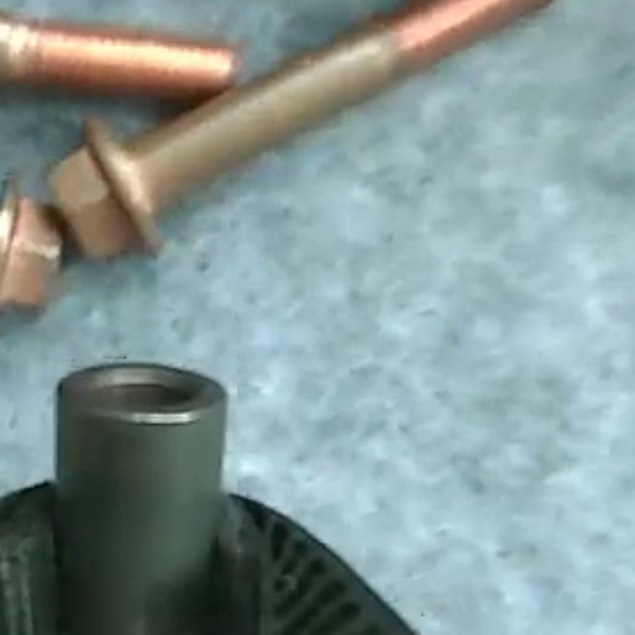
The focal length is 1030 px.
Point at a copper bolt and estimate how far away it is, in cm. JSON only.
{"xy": [109, 189], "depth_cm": 13.3}
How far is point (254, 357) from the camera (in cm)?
15.0
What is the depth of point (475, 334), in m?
0.150
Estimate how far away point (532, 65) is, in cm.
14.6
